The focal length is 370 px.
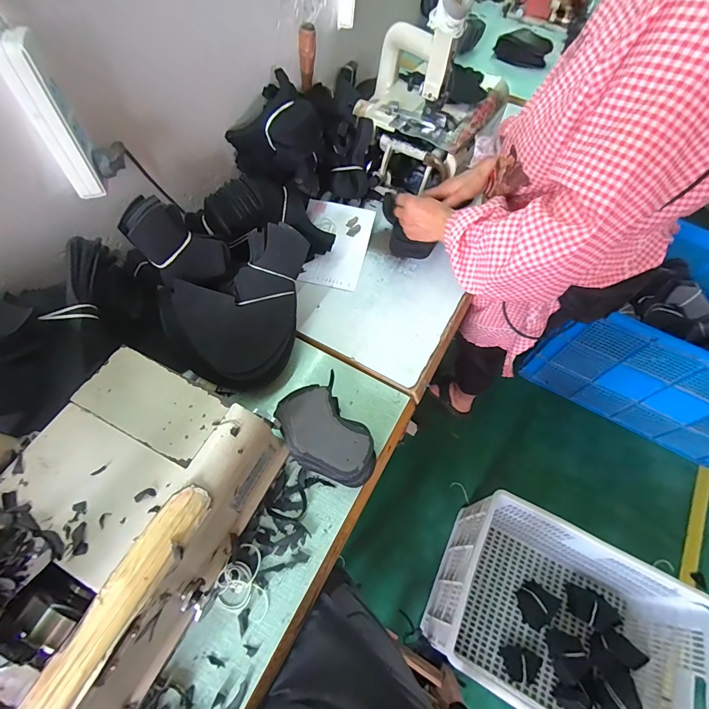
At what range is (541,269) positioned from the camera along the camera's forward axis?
1.570 ft

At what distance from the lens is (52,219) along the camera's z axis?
0.518 metres

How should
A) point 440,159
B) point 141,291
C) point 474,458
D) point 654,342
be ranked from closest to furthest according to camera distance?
point 141,291 → point 440,159 → point 654,342 → point 474,458

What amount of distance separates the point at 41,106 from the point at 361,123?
1.719 feet

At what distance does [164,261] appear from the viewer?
52.8 centimetres

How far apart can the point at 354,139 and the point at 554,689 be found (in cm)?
144.2

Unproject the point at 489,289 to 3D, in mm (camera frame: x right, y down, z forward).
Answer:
(202, -98, 555)

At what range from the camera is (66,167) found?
0.446m

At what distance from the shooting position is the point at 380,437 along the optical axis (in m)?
0.579

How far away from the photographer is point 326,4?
0.747 m

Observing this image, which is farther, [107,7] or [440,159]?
[440,159]

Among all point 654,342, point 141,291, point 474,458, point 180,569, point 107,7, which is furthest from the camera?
point 474,458

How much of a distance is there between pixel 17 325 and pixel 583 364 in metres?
1.439

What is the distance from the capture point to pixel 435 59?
2.111ft

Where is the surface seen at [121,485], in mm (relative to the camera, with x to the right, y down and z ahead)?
(-253, 142, 402)

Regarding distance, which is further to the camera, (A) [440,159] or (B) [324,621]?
(A) [440,159]

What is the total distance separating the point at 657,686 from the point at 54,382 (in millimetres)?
1480

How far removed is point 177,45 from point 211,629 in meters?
0.819

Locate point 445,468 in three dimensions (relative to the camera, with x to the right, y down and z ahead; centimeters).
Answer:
(31.3, 39.0, 127.2)

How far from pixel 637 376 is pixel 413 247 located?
0.974 metres

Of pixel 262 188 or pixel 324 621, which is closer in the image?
pixel 324 621

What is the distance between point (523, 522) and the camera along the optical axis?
103.3 cm

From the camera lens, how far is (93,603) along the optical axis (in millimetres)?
348
